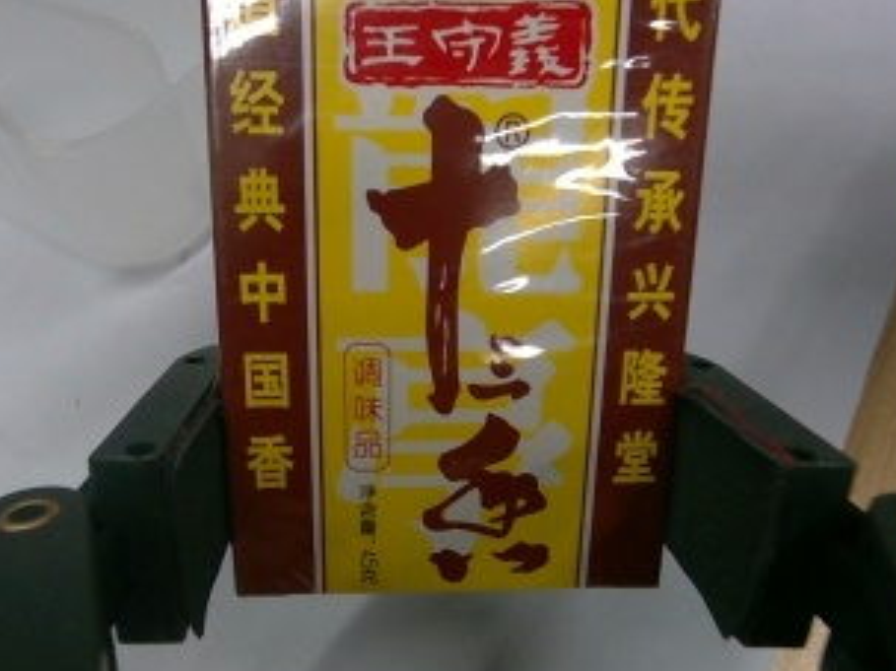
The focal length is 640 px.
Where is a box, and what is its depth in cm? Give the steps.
Pixel: (459, 137)
Edges: (220, 295), (687, 295)
Apparent size = 687 - 220 = 467 px
Physical size ≈ 5.6 cm
Distance from the camera = focal length · physical size / apparent size = 640 · 5.6 / 467 = 7.7 cm
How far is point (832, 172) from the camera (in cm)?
19.7
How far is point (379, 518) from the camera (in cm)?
8.2
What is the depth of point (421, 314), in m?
0.078
